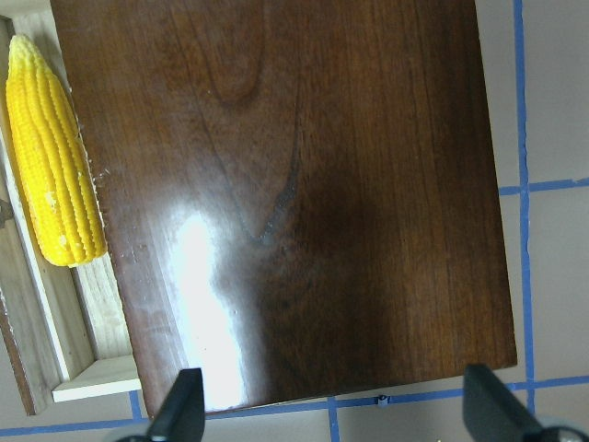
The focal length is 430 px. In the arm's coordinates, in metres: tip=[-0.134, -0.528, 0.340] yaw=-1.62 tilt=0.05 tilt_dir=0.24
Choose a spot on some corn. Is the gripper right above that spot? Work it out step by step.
Corn: at (50, 156)
Going straight down, the gripper lands at: (319, 293)
Offset right in the image ≈ -0.200 m
Offset up in the image ≈ 0.100 m
Image right, in the arm's axes = (cos(yaw), sin(yaw)) = (cos(-1.62), sin(-1.62)) = (-0.049, -0.999)
Image up, in the arm's axes = (-sin(yaw), cos(yaw)) = (0.999, -0.049)
Move = offset right * image right + offset up * image up = -0.200 * (-0.049, -0.999) + 0.100 * (0.999, -0.049) = (0.110, 0.195) m
New position = tip + move = (-0.134, -0.528) + (0.110, 0.195) = (-0.024, -0.333) m
Length of the move = sqrt(0.110^2 + 0.195^2) = 0.224 m
Lined up (within 0.02 m)? 0.224 >= 0.02, so no
